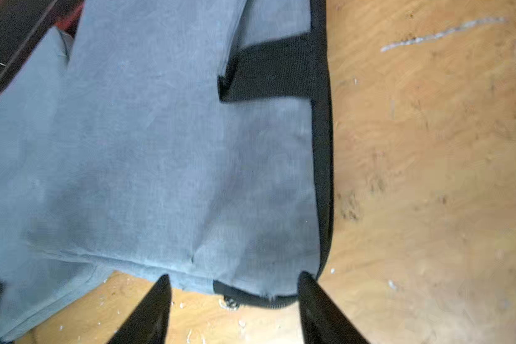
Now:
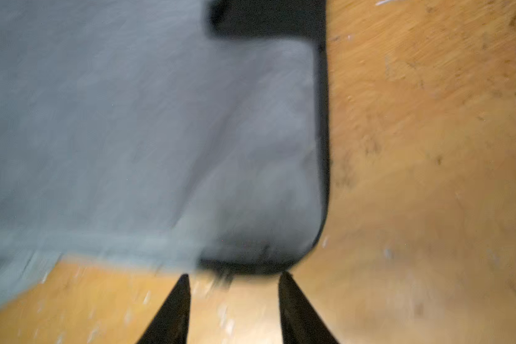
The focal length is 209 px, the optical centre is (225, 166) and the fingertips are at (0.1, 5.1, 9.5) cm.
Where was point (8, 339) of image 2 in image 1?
[80, 325]
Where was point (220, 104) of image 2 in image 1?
[229, 155]
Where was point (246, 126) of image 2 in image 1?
[248, 173]
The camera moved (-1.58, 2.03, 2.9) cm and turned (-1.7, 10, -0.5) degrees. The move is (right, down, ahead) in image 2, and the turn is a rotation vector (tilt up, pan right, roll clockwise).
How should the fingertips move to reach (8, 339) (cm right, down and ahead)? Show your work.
In image 1: (80, 325)
Lens distortion: small
With the camera's turn undone = (80, 325) rotated by (1.7, -10, 0.5) degrees = (21, 337)
Disparity in x = 21 - 8 = 13 px
Pixels from centre = 21 - 225 = -204 px
Depth = (focal length * move right - pixels from centre * move ahead) / disparity = (209 * (-1.58) - (-204) * 2.9) / 13 = (-330.22 - (-591.6)) / 13 = 261.38 / 13 = 20.1 cm
Right of the camera ≈ -20.9 cm
Down from the camera ≈ 15.5 cm
From the fingertips = (right, down, depth) - fingertips = (-20.9, 15.5, 20.1) - (0.1, 5.1, 9.5) = (-21.0, 10.4, 10.6) cm
Is that point where the fingertips would close? no
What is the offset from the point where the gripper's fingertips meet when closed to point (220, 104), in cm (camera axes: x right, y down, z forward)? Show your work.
In image 1: (229, 155)
Lens distortion: small, but non-square pixels can throw off triangulation
Depth ≈ 14.5 cm
Right of the camera ≈ -0.3 cm
Down from the camera ≈ -4.0 cm
From the fingertips = (right, down, depth) - fingertips = (-0.3, -4.0, 14.5) - (0.1, 5.1, 9.5) = (-0.4, -9.1, 5.0) cm
Is that point where the fingertips would close? no
